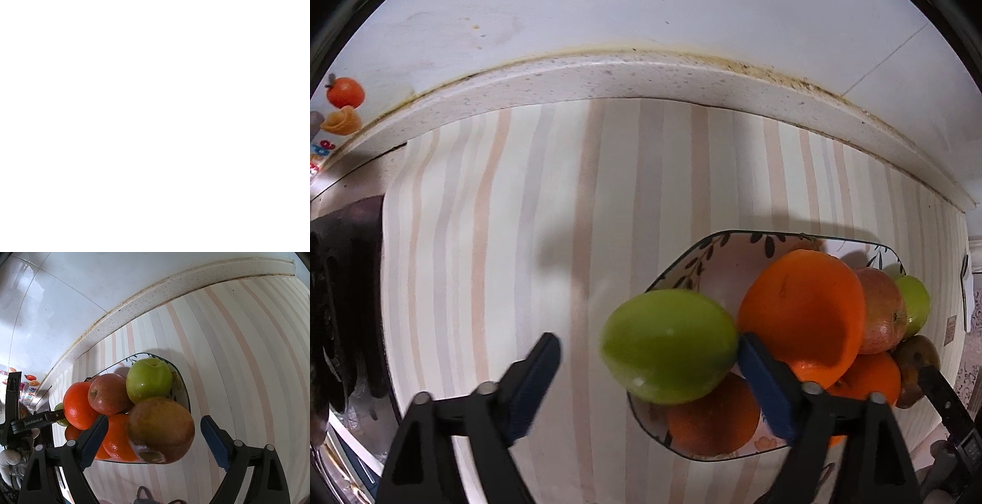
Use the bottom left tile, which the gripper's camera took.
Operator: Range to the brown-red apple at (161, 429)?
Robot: 8.9 centimetres
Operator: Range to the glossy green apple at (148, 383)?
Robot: 12.7 centimetres
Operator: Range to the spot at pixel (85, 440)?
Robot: 7.0 centimetres
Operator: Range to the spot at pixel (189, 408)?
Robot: 13.4 centimetres
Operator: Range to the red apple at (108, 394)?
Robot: 14.7 centimetres
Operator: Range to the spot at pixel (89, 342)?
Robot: 28.5 centimetres
